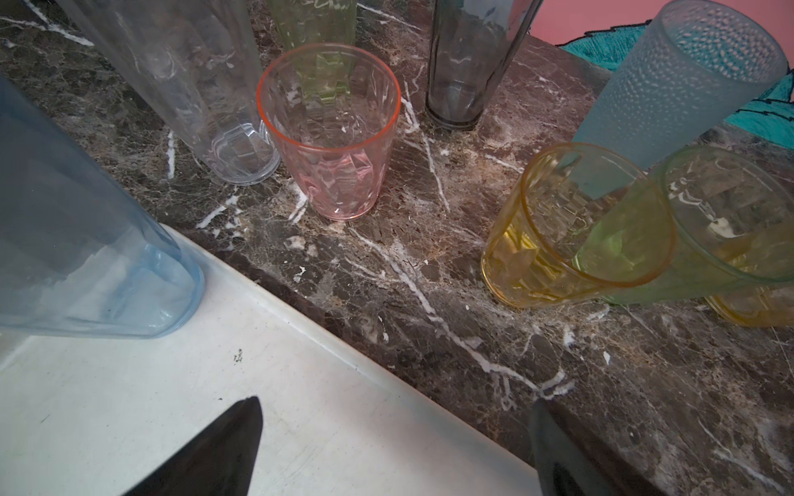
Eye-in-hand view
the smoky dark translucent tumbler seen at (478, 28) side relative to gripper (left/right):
right
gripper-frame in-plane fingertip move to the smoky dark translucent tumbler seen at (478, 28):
6.6 centimeters to the right, 13.6 centimeters up
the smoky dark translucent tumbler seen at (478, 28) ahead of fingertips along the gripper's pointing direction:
19.1 centimeters
